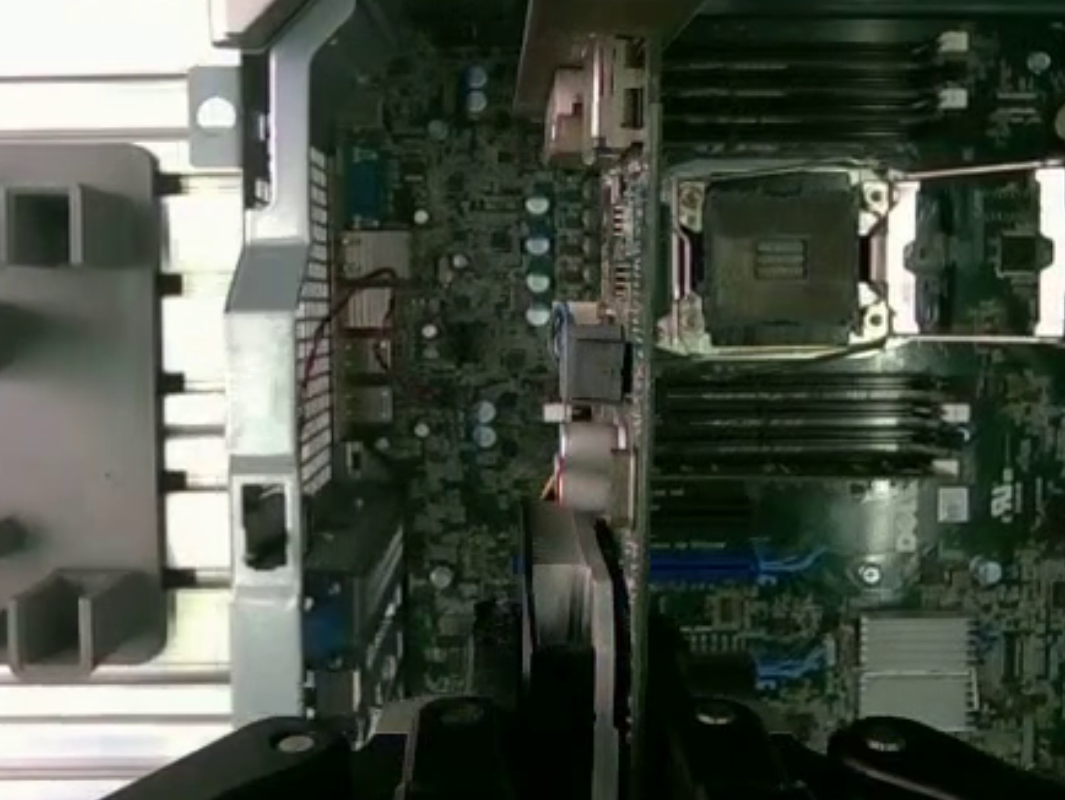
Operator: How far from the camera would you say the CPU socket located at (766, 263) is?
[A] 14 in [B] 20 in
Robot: A
